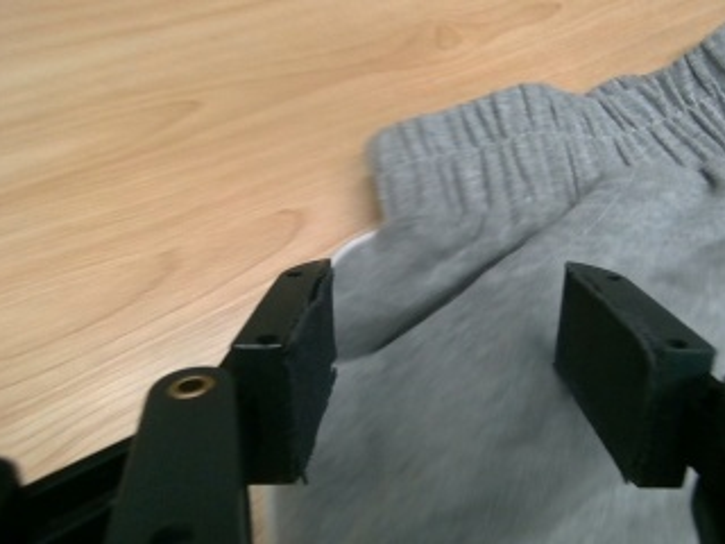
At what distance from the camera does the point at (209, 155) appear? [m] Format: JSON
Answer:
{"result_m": 0.180}
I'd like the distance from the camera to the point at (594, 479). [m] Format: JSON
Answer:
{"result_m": 0.099}
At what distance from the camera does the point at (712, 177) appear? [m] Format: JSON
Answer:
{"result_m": 0.172}
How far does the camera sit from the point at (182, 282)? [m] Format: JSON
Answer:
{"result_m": 0.157}
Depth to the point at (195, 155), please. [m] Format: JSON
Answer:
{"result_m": 0.180}
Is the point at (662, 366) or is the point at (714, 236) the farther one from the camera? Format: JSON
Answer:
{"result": "point at (714, 236)"}
